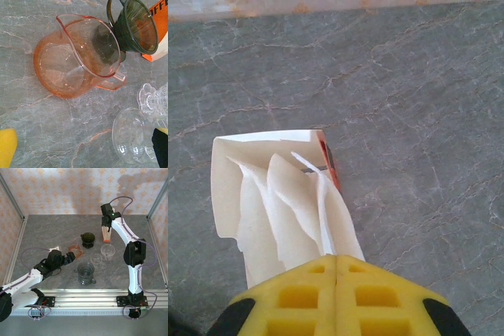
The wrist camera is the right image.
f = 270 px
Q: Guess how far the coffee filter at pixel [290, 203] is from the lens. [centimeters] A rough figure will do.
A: Estimated at 13 cm.
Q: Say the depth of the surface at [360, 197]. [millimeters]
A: The depth is 260 mm.
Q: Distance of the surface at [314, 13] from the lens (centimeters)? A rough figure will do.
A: That's 30 cm.
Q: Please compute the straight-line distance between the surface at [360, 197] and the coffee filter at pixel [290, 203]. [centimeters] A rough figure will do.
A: That's roughly 14 cm.
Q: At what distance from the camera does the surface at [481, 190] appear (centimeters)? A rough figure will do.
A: About 27 cm from the camera.
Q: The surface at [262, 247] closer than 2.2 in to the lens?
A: No.
